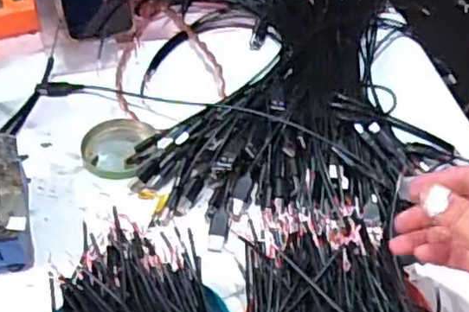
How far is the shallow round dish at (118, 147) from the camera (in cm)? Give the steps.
Edges: (84, 135), (153, 135)
Actual span ≈ 6.2 cm
Apparent span = 153 - 84 = 69 px
Focal length ≈ 650 px
Depth = focal length * actual span / apparent span = 650 * 6.2 / 69 = 58.4 cm
